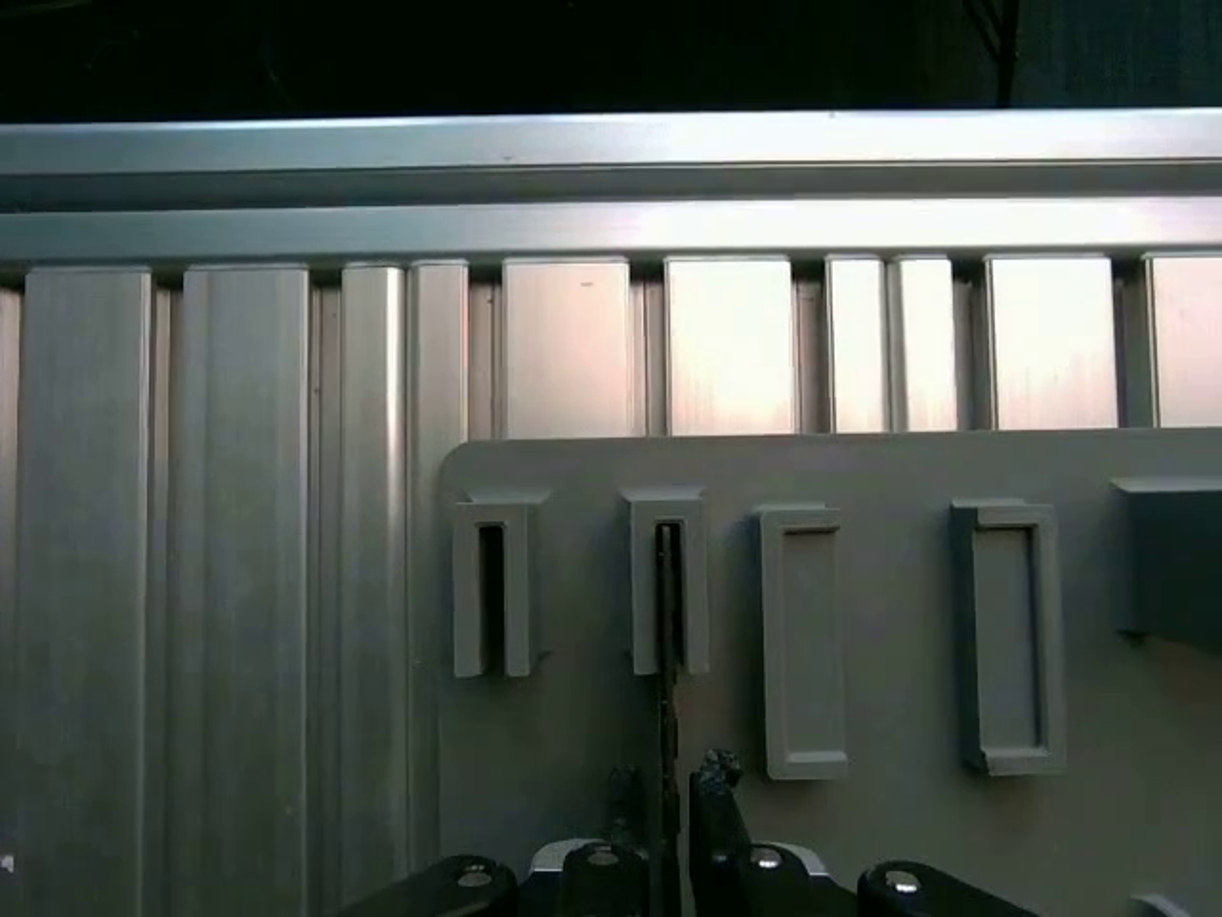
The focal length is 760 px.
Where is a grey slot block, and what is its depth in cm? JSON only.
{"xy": [1007, 577], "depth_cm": 16.6}
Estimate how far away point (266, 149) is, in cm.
18.4
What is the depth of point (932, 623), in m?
0.174
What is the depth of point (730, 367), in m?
0.182
